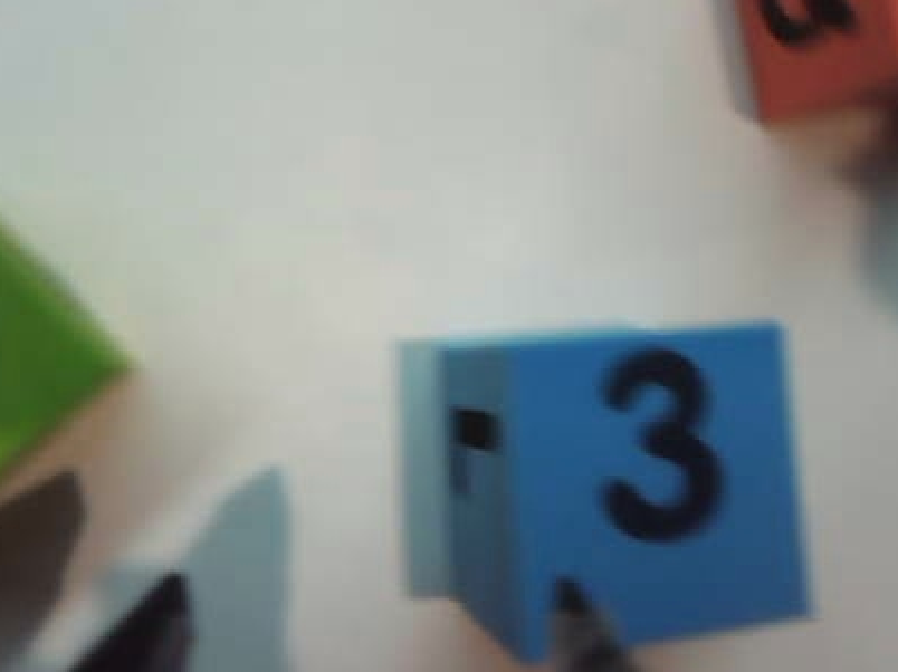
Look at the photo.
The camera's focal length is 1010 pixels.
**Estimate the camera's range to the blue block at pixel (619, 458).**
16.4 cm.

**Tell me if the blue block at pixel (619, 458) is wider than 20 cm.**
No.

